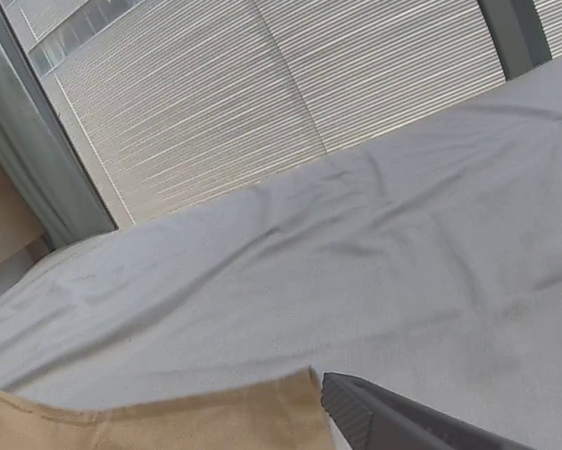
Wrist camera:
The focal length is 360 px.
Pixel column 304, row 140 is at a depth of 1081 millimeters.
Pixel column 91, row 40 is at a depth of 998 millimeters.
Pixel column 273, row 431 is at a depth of 247 millimeters.
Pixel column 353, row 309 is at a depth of 358 millimeters.
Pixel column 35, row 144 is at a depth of 956 millimeters.
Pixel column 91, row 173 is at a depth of 1175 millimeters.
